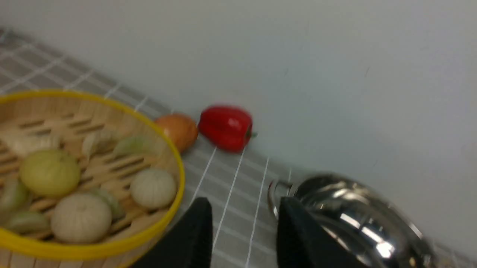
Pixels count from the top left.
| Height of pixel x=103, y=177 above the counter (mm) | 25 |
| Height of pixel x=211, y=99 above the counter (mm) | 45 |
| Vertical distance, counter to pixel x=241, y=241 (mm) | 0 |
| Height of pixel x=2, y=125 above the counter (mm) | 32 |
